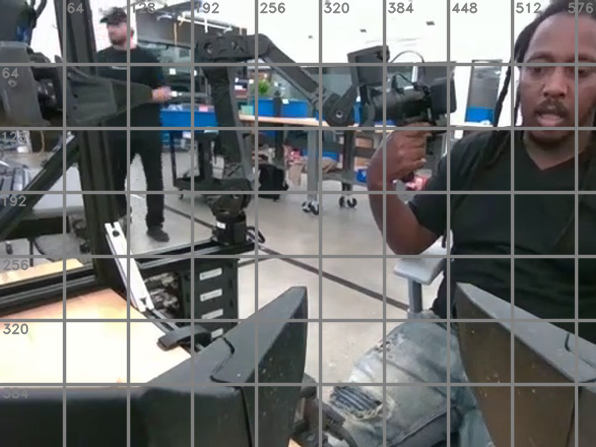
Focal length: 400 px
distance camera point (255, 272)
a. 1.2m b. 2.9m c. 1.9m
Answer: b. 2.9m
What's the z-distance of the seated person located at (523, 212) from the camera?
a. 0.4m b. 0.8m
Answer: b. 0.8m
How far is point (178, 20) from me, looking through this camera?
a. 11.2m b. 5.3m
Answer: b. 5.3m
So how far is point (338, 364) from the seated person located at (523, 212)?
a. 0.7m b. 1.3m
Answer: b. 1.3m
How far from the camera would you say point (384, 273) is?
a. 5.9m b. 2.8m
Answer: b. 2.8m
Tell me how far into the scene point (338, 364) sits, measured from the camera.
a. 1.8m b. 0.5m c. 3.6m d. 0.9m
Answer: a. 1.8m
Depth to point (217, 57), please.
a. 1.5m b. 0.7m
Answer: b. 0.7m
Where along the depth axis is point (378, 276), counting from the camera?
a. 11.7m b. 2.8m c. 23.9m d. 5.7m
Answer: b. 2.8m
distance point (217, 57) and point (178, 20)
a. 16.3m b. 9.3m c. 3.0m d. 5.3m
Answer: d. 5.3m
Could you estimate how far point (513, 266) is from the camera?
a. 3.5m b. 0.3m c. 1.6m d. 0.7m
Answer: d. 0.7m
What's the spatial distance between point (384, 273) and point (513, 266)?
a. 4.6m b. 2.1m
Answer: b. 2.1m
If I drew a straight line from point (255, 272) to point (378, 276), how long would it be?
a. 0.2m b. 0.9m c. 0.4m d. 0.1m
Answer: b. 0.9m
